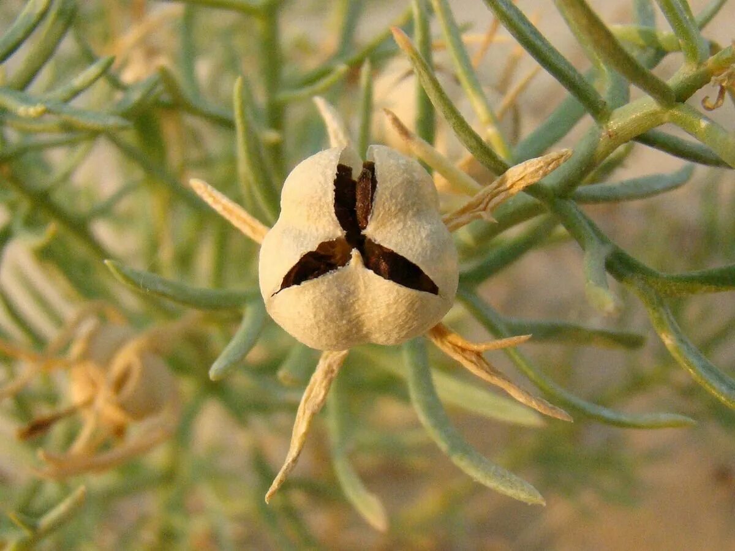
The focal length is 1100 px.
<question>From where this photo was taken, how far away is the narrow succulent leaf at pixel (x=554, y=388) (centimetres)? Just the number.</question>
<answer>5.9</answer>
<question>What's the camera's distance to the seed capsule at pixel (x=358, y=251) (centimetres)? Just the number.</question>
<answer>4.6</answer>
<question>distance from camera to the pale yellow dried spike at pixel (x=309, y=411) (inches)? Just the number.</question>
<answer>2.0</answer>
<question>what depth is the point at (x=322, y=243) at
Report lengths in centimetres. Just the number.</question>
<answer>4.8</answer>
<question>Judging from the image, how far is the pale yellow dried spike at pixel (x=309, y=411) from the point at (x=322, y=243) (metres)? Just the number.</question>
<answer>0.009</answer>
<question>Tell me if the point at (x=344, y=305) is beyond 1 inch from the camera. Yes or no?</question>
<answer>yes</answer>
